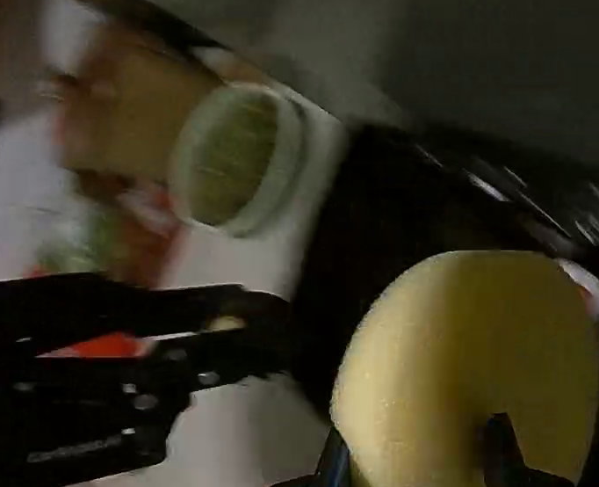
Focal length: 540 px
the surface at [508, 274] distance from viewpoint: 11.3cm
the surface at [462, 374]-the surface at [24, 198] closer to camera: the surface at [462, 374]
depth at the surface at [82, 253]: 110.0cm
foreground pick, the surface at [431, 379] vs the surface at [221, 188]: the surface at [431, 379]
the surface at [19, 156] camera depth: 117.7cm
